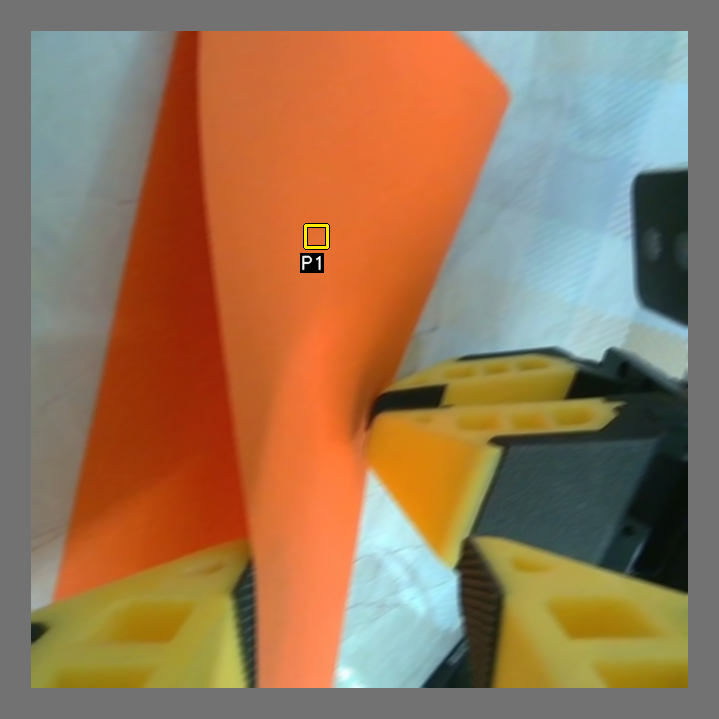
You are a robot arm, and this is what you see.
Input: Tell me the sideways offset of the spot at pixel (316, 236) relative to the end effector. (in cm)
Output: 1.1 cm to the left
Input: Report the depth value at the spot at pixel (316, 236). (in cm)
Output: about 11.4 cm
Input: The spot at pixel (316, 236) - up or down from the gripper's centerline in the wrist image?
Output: up
